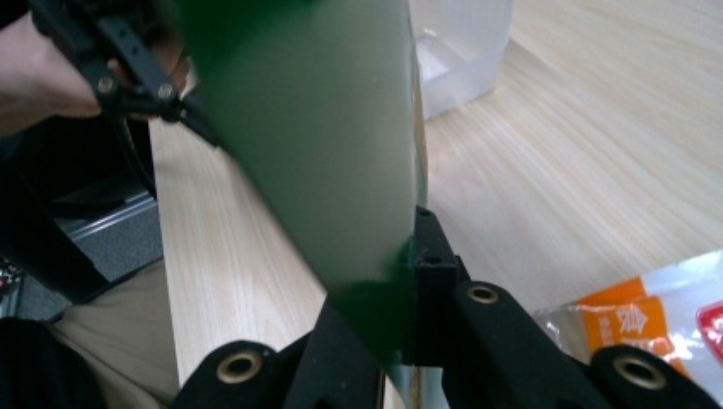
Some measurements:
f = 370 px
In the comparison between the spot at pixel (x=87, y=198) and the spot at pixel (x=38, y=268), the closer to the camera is the spot at pixel (x=38, y=268).
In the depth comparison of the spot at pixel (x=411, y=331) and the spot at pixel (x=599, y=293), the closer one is the spot at pixel (x=411, y=331).
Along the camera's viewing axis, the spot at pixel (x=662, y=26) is 359 millimetres out.
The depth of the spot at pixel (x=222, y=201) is 335 millimetres.
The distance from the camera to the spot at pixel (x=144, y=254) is 1145 millimetres.
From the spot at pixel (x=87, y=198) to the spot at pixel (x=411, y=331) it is 1458 millimetres.
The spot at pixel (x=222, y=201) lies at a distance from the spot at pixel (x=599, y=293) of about 292 millimetres.
